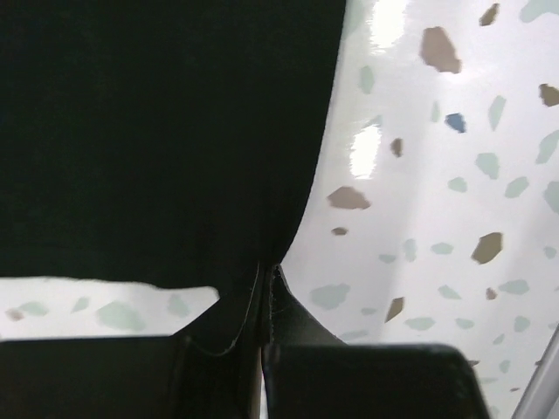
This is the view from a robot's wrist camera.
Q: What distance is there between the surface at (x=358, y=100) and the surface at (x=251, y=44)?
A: Roughly 51 mm.
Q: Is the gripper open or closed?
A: Closed, or nearly so
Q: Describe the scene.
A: A very dark, cloth-like item lies over a glossy white surface scattered with irregular green, brown and blue flecks. Dark gripper fingers reach in from the bottom edge, with their tips at the item's edge. Bright light reflects off the white surface near the top.
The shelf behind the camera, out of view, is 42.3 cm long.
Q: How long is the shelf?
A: 42.3 cm
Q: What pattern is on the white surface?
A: Terrazzo-like coloured flecks
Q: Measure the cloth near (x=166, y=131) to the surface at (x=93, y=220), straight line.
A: 62 mm
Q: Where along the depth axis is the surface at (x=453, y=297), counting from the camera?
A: Somewhere near 190 mm.
